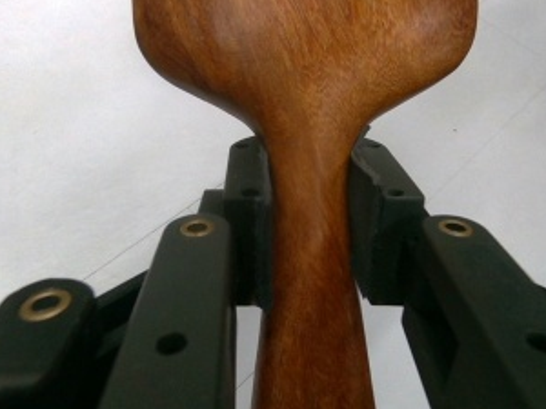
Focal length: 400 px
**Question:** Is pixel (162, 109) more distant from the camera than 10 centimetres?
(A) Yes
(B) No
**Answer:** A

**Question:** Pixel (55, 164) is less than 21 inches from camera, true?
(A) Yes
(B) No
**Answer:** A

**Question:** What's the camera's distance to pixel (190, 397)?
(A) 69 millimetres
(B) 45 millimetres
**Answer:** B

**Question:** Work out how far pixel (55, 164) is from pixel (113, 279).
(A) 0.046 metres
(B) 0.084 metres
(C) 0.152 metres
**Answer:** B

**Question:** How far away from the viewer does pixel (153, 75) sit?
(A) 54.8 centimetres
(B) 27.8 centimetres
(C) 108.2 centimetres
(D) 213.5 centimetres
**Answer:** B

